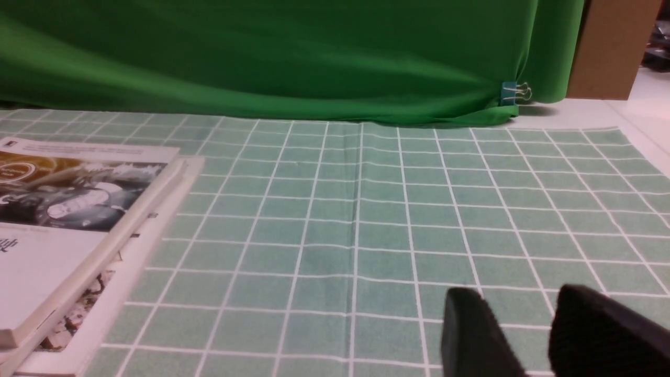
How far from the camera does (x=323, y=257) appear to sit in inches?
15.25

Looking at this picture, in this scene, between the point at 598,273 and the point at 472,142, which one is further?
the point at 472,142

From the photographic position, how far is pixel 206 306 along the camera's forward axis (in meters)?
0.338

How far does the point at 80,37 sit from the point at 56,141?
0.150 meters

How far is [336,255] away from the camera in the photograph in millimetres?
391

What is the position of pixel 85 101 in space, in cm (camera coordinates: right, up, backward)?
(-34.6, 12.7, -63.5)

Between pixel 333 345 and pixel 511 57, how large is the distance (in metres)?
0.454

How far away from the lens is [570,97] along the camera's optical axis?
705 mm

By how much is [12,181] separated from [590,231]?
1.692 ft

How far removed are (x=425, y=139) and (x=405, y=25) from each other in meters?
0.141

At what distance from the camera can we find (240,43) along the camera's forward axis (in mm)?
601

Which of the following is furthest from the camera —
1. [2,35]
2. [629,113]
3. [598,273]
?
[629,113]

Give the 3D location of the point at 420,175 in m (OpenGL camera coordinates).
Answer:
(0.080, 0.024, -0.508)

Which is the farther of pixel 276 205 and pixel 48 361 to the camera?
pixel 276 205

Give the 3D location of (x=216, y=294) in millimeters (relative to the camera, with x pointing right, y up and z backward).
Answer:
(-93, -71, -347)

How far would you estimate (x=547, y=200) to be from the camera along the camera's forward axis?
0.473m

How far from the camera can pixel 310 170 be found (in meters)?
0.511

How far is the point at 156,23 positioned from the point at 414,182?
378 mm

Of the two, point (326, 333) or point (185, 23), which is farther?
point (185, 23)

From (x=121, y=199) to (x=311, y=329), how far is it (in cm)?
20.4

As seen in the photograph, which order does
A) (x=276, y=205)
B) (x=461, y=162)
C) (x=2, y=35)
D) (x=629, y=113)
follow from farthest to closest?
(x=629, y=113), (x=2, y=35), (x=461, y=162), (x=276, y=205)

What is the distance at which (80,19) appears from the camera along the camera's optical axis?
1.947ft

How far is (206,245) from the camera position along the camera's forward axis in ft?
1.299
